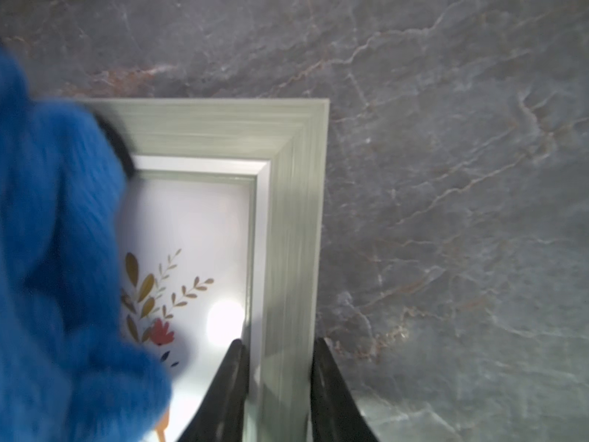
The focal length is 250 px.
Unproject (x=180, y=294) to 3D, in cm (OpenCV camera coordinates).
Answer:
(-4.5, 2.7, 9.4)

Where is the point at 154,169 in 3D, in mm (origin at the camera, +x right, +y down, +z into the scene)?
(-54, -19, 91)

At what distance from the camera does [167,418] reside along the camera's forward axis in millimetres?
100

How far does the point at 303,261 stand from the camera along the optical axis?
0.274 feet

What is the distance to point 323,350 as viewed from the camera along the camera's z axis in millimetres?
87

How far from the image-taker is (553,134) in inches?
3.54

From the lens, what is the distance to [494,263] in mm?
95

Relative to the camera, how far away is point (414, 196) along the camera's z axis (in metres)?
0.095

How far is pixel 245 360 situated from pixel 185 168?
6.9 centimetres

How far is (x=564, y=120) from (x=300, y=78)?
88mm

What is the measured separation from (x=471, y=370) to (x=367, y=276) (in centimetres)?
5.0

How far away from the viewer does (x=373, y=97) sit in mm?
92

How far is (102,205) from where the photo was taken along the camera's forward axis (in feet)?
0.262

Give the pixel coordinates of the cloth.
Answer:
(15, 249)

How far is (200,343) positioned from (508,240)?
4.67 inches
